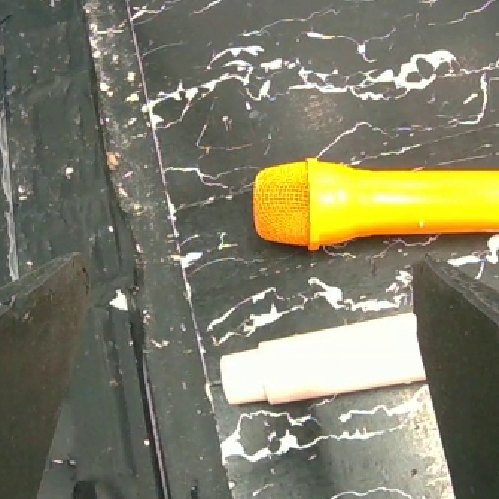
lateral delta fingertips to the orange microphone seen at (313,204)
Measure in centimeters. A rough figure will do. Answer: 3 centimeters right
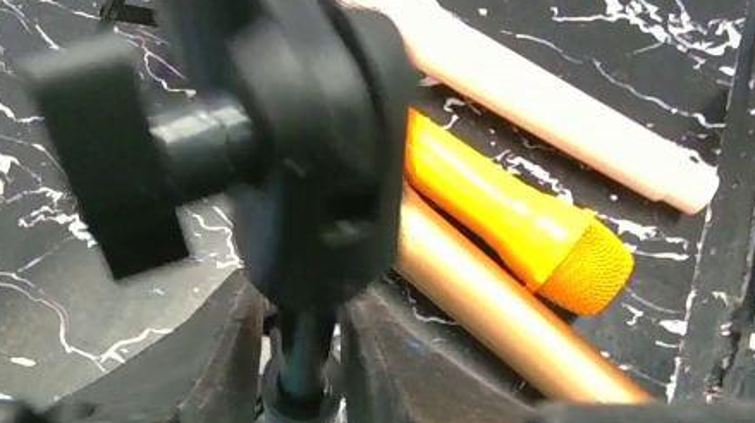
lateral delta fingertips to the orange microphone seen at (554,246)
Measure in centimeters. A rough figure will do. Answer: 12 centimeters right
